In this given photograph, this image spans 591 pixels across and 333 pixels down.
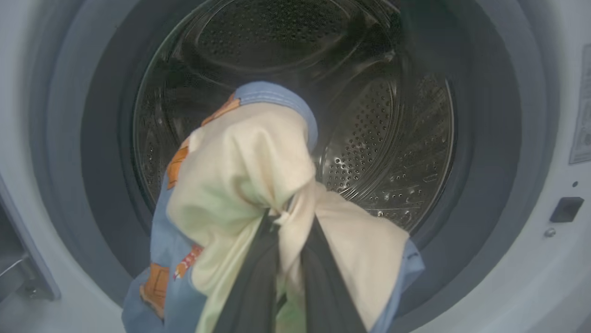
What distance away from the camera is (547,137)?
0.128m

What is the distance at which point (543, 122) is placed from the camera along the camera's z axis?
0.126 meters

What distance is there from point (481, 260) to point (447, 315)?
5.9cm

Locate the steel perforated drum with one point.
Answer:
(380, 138)

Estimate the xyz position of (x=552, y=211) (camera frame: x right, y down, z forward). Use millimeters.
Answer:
(177, 31, 152)

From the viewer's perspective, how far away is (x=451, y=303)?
0.196m

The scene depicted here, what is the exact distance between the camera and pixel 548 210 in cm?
15.1

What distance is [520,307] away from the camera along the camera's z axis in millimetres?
193

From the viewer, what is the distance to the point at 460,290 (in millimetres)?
192

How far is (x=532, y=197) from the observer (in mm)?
147

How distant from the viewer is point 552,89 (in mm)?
117

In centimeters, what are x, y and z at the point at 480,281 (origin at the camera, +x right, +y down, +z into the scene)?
(14.7, 9.1, 18.1)
